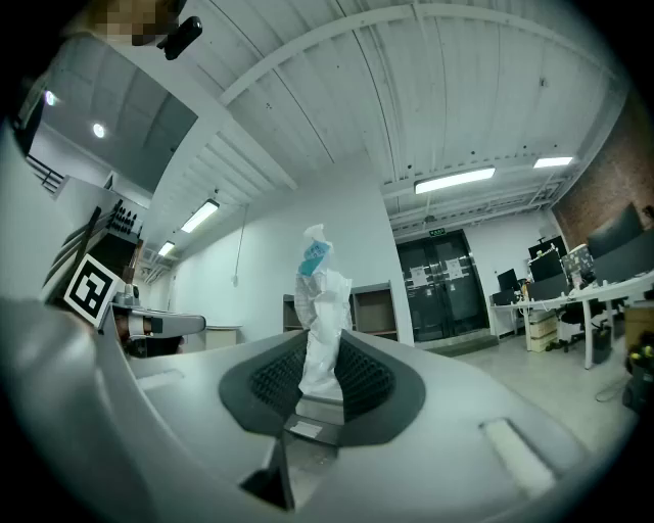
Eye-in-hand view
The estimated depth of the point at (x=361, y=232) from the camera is 1282 mm.
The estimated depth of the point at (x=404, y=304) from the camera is 973 mm.
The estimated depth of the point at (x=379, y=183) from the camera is 2087 mm.
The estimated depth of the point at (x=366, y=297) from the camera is 1093 mm.
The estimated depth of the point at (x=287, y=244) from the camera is 1609 mm.
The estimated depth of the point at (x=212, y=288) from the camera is 2091 mm.
